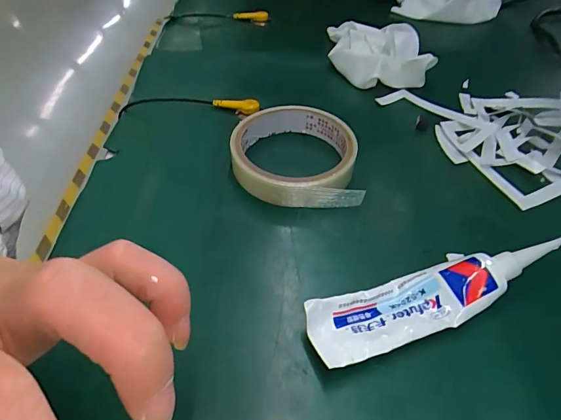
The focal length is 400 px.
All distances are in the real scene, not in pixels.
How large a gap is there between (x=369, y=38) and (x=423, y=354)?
30.4 cm

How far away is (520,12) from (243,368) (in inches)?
23.48

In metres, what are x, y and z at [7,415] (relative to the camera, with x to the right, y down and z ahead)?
(-0.053, 0.040, 0.079)

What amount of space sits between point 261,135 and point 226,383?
0.194 metres

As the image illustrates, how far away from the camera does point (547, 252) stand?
0.763ft

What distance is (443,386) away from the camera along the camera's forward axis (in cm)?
19.5

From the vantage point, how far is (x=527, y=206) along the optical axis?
28.2 cm

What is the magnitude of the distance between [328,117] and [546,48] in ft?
1.094

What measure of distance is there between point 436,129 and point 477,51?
22.0 cm

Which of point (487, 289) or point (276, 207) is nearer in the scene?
point (487, 289)

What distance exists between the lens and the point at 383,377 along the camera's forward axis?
0.200 meters

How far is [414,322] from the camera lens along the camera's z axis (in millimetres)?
211

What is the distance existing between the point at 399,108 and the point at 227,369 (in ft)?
0.912

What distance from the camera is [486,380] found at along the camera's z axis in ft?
0.644

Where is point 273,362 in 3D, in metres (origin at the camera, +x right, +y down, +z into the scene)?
(-0.003, 0.077, 0.203)

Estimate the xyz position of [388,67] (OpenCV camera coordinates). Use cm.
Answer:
(10.0, -13.3, 37.4)

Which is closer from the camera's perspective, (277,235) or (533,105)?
(277,235)

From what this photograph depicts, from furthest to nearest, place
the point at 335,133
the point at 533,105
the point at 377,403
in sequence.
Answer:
1. the point at 533,105
2. the point at 335,133
3. the point at 377,403

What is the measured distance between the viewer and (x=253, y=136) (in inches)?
12.62

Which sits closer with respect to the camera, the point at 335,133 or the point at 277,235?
the point at 277,235

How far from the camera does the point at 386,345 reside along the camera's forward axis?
0.655ft

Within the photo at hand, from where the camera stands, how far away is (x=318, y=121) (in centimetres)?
32.1

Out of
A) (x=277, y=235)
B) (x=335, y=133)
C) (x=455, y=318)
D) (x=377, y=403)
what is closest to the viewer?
(x=377, y=403)
